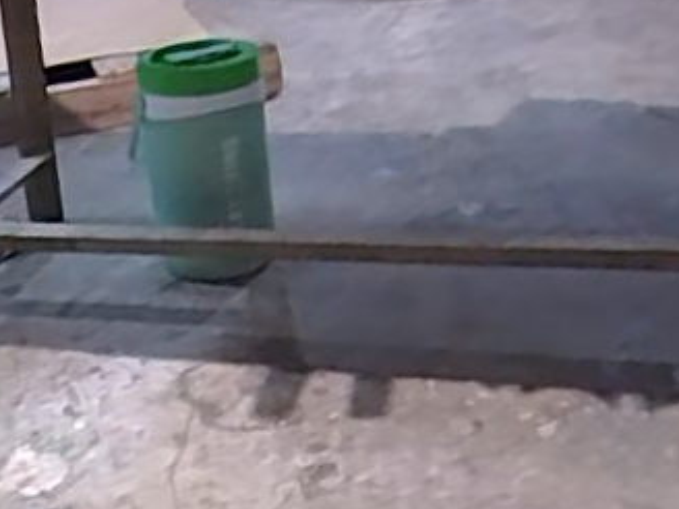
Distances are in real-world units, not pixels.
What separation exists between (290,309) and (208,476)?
14.19 inches

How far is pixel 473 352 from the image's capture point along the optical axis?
54.87 inches

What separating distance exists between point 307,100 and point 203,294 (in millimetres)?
826

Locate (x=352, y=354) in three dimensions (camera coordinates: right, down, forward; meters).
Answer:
(0.012, 0.112, 1.386)

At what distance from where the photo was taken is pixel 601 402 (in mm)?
1227

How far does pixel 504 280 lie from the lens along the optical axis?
151.6cm

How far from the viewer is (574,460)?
1.134 metres

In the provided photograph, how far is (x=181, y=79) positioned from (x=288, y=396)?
0.445m

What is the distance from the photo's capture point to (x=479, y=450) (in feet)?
3.832

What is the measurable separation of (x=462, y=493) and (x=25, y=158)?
0.890 meters

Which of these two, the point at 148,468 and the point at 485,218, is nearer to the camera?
the point at 148,468

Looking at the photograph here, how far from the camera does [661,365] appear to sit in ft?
4.442

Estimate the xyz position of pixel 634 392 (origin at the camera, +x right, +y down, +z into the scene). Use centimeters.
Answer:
(29.4, 13.7, 127.8)

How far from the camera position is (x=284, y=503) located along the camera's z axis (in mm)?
1122

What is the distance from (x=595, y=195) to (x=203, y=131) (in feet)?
1.985

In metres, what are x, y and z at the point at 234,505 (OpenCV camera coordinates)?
(-0.098, 0.228, 1.118)

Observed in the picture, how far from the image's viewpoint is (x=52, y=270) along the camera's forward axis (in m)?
1.558

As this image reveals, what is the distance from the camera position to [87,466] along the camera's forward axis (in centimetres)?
117.7

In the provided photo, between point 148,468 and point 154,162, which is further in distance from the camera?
point 154,162

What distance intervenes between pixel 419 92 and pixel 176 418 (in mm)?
1144
